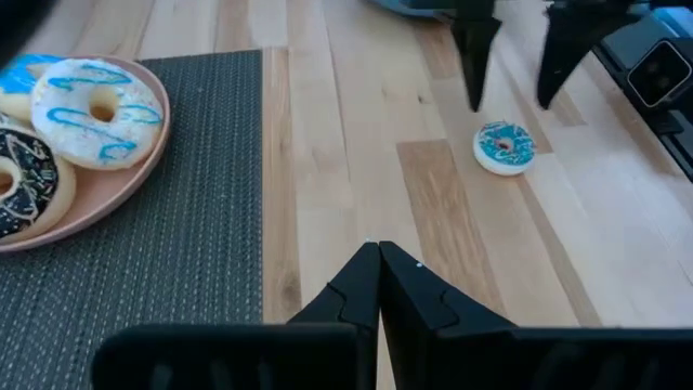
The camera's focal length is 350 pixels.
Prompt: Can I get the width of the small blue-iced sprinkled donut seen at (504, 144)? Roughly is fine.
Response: 0.05 m.

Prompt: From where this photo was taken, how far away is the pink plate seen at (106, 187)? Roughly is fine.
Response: 0.27 m.

